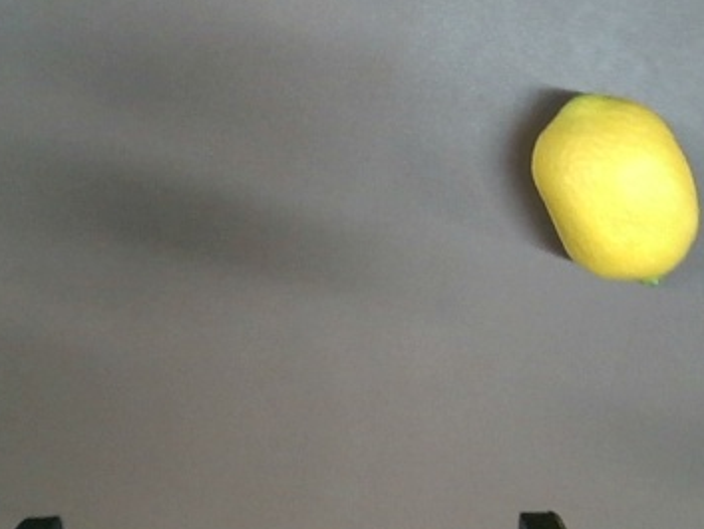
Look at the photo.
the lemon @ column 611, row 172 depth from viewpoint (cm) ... 30.4
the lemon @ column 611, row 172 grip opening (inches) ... 2.2
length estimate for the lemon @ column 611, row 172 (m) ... 0.084
